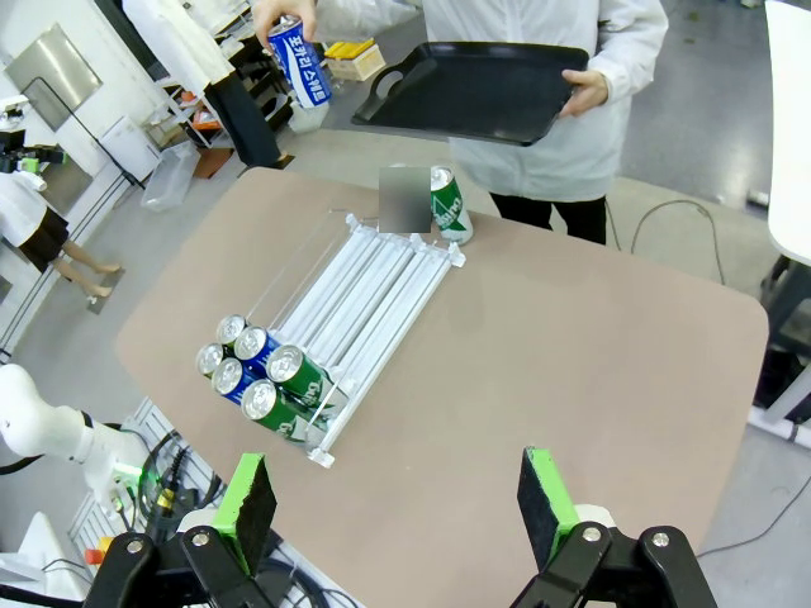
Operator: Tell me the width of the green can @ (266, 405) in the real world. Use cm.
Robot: 5
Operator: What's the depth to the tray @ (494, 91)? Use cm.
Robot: 59
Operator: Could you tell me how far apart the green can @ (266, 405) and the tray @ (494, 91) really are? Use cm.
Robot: 52
